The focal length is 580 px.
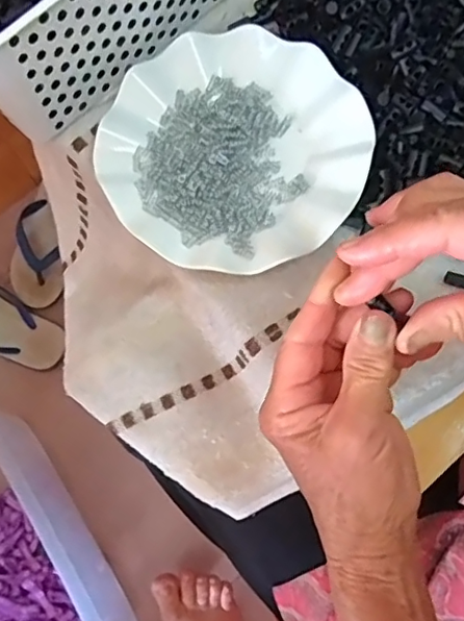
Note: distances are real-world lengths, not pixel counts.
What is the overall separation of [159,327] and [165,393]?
0.051 metres

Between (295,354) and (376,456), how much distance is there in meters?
0.063

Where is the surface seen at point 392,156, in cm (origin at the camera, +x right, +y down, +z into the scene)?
(11.2, -10.6, 40.7)

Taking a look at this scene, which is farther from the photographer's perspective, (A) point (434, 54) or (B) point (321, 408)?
(A) point (434, 54)

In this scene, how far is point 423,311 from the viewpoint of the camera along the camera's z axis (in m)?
0.273

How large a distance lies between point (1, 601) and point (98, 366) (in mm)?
499

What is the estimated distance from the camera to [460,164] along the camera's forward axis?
40.6cm

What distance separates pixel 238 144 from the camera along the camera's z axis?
419mm

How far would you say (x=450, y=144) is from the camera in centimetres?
40.1

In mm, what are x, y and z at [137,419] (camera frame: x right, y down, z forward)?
(-71, 82, 433)

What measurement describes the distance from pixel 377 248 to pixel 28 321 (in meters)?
0.756

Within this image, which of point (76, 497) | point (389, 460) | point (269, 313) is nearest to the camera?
point (389, 460)

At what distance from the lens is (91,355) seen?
1.526 ft

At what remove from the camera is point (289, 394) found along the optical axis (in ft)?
0.957

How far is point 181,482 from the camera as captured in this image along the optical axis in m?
0.420

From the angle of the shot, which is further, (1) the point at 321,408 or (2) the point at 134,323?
(2) the point at 134,323

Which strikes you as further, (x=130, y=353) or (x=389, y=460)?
(x=130, y=353)

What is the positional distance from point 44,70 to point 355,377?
0.907 ft

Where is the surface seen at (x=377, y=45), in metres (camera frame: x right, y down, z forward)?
(0.104, -0.189, 0.423)

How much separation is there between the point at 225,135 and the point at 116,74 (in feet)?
0.311

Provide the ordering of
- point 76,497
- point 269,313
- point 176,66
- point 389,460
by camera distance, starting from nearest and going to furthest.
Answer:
1. point 389,460
2. point 269,313
3. point 176,66
4. point 76,497

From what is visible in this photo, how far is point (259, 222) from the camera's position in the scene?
40.2cm

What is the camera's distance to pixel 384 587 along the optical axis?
0.911ft
